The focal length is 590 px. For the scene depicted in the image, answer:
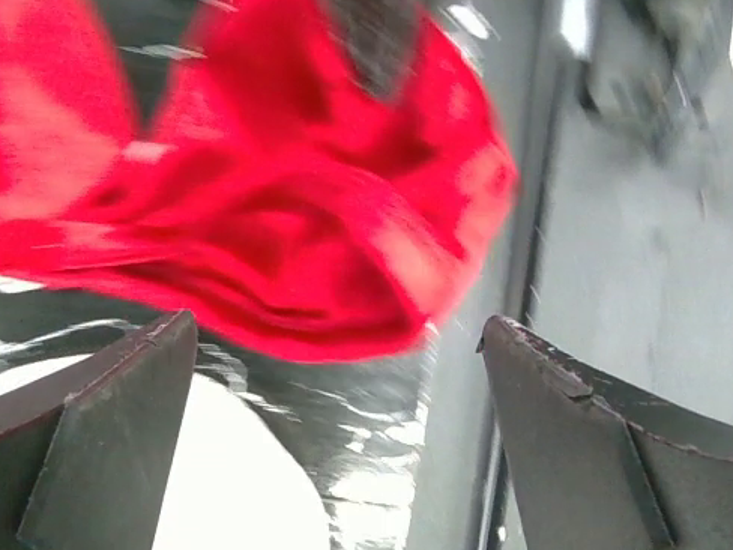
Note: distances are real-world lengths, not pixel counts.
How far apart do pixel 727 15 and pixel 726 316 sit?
145 millimetres

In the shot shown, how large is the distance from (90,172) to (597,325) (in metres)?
0.23

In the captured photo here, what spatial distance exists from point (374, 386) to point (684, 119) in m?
0.19

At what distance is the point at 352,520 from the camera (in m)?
0.25

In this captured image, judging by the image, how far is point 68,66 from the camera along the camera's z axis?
0.21 metres

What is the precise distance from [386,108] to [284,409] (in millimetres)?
135

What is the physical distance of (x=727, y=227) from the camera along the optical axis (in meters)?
0.28

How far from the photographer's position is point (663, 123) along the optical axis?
0.905ft

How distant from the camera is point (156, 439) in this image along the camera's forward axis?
4.78 inches

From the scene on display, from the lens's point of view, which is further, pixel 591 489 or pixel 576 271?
pixel 576 271

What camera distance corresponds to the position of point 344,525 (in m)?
0.25

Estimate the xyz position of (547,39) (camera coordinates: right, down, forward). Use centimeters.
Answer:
(8.7, -11.3, 27.8)

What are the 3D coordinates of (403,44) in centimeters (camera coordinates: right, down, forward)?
(1.0, -6.5, 16.4)

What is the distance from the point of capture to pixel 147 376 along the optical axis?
0.374 ft

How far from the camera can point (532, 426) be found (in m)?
0.11

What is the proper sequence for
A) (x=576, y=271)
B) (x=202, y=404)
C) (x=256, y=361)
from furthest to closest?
1. (x=576, y=271)
2. (x=256, y=361)
3. (x=202, y=404)

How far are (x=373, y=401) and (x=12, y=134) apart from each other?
179 millimetres

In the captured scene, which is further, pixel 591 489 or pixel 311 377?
pixel 311 377

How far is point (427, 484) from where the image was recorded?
0.26 m

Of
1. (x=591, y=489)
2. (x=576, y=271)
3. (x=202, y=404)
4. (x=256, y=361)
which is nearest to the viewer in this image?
(x=591, y=489)

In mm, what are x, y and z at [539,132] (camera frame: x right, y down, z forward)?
(81, -67, 275)

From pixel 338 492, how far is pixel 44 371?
0.13 meters

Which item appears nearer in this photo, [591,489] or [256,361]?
[591,489]
